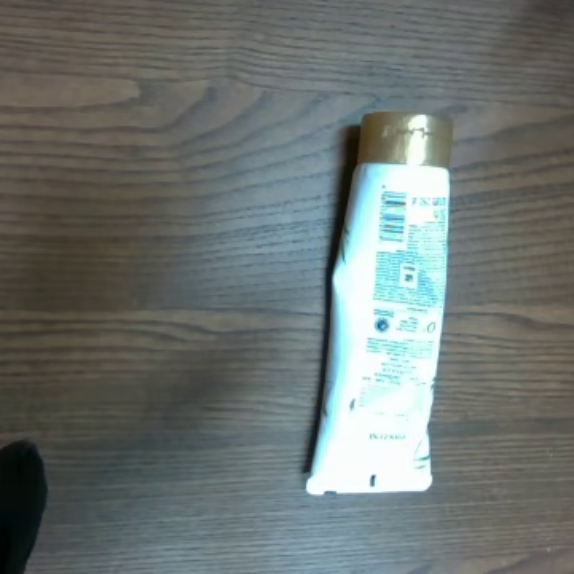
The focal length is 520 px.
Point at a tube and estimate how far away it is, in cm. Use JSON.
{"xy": [370, 459], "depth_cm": 28.6}
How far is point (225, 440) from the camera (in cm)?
29.4
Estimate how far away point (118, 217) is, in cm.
27.5
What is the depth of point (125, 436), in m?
0.285
